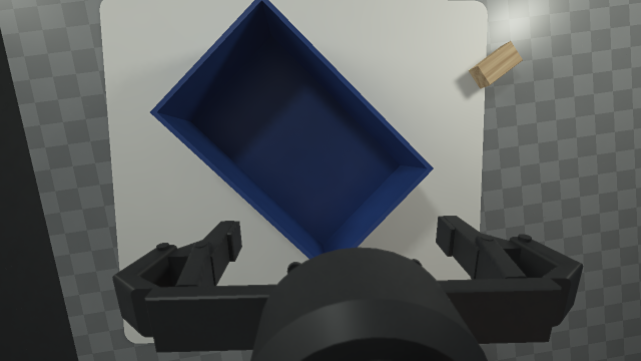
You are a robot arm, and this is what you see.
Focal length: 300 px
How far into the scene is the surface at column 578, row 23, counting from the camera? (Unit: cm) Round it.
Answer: 39 cm.
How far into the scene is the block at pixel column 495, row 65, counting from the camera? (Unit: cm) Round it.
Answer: 37 cm.
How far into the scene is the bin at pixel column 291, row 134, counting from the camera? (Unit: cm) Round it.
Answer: 38 cm.
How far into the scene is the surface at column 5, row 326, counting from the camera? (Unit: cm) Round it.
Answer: 131 cm.
